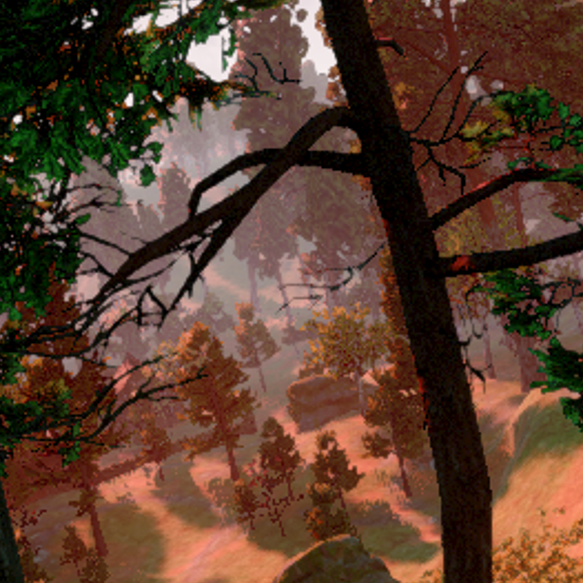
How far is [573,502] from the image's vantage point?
3575cm

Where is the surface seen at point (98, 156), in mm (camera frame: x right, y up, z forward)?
(-866, 602, 3026)

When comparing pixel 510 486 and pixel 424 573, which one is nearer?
pixel 424 573

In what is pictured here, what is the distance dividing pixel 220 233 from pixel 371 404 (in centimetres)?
4549

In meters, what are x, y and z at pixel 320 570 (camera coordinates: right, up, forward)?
(0.90, -11.09, 29.24)

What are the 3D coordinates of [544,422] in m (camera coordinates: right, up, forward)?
(13.84, -7.27, 42.85)

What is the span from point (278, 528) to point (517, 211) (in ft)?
129

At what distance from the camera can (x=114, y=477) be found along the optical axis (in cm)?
6736

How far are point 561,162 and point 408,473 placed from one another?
34330 mm

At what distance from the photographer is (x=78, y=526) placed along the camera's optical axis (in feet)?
188

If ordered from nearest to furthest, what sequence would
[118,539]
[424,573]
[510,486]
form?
[424,573] → [510,486] → [118,539]

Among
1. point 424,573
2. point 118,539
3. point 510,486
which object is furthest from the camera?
point 118,539

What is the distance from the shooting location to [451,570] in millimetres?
6678

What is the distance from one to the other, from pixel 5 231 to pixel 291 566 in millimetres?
27213

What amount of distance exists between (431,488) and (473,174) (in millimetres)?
24771

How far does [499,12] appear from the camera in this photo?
59.4 m

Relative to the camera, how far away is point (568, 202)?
2322 inches

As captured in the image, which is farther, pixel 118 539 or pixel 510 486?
pixel 118 539

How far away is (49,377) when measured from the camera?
49358 mm

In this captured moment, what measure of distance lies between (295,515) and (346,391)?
65.9 feet

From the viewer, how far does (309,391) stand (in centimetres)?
6937

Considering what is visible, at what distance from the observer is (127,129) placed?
294 inches
